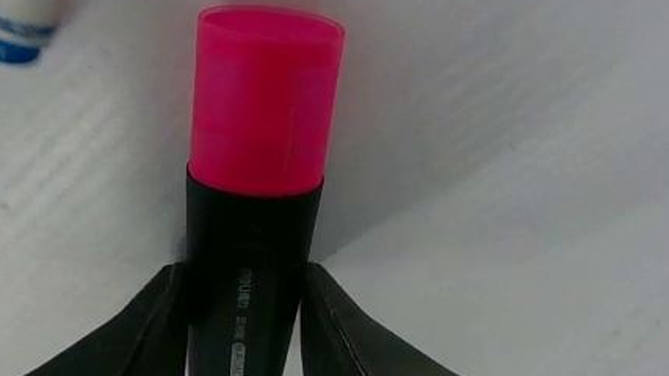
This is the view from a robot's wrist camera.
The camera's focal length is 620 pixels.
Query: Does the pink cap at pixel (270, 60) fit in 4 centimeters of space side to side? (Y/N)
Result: Y
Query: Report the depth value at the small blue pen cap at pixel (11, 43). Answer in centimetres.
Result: Approx. 10.7 centimeters
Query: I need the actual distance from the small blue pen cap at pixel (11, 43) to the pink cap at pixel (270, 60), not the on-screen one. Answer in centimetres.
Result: Approx. 4.5 centimeters
